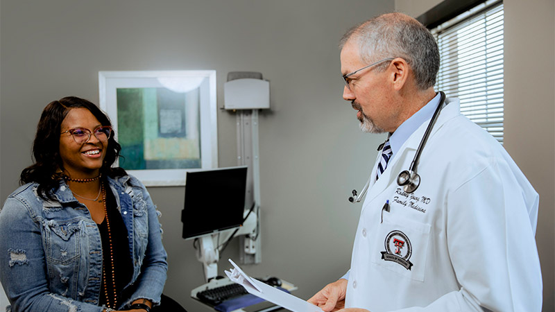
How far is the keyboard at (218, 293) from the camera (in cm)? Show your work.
Edges: (200, 301), (241, 285)
Real size: about 24.2 cm
Size in the image = sqrt((241 - 200)^2 + (301 - 285)^2) = 44 px
Focal length: about 410 px
Distance from the camera = focal length * real size / size in the image = 410 * 24.2 / 44 = 225.5 cm
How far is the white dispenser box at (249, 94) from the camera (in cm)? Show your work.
Edges: (223, 94), (270, 94)
Real size: about 30.7 cm
Size in the image = 270 - 223 = 47 px
Distance from the camera = focal length * real size / size in the image = 410 * 30.7 / 47 = 267.8 cm
